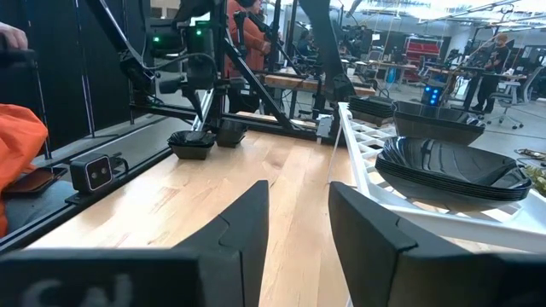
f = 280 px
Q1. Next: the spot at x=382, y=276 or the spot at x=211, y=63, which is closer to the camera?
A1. Of the spot at x=211, y=63 and the spot at x=382, y=276, the one nearer the lens is the spot at x=382, y=276.

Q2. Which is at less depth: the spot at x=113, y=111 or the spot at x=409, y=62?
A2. Comparing the spot at x=113, y=111 and the spot at x=409, y=62, the smaller distance from the camera belongs to the spot at x=113, y=111.

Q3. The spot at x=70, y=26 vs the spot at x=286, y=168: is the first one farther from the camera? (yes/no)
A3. yes

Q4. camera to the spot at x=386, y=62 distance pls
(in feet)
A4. The camera sees the spot at x=386, y=62 at a depth of 13.7 feet.

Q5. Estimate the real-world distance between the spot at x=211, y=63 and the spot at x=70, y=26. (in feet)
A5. Between the spot at x=211, y=63 and the spot at x=70, y=26, the distance is 7.5 feet.

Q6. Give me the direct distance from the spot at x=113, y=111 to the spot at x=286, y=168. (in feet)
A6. The spot at x=286, y=168 lies at a distance from the spot at x=113, y=111 of about 8.9 feet.

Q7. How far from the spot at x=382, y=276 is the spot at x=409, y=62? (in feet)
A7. A string stretched from the spot at x=409, y=62 to the spot at x=382, y=276 would measure 15.6 feet.

